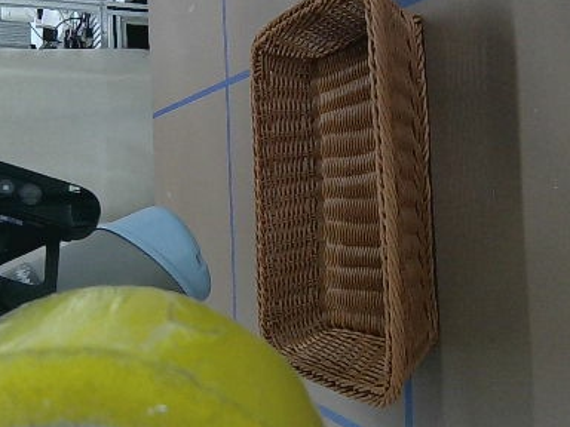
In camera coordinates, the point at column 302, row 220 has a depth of 724 mm.
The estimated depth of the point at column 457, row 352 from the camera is 558 mm.
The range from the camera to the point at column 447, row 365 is 570 mm.
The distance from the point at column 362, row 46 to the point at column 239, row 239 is 399 mm.
